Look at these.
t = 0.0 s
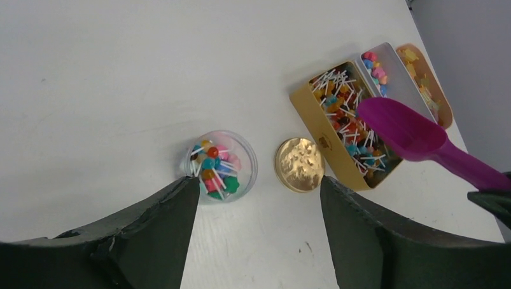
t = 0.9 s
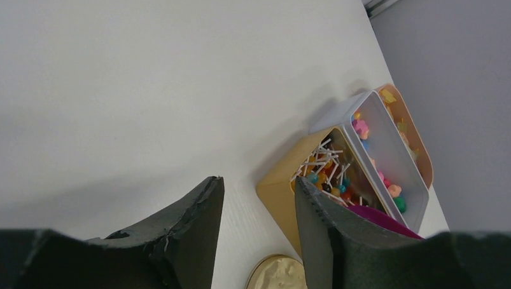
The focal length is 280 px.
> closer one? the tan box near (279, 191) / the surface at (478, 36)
the tan box near (279, 191)
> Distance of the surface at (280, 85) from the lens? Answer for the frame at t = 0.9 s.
around 14 in
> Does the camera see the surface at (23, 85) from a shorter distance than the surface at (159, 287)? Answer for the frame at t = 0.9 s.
no
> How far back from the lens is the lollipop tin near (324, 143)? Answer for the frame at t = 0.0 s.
around 17 in
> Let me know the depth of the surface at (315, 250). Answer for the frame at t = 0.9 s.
around 4 in
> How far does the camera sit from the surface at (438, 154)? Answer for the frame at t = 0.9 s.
around 24 in
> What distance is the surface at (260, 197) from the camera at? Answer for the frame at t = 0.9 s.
around 11 in
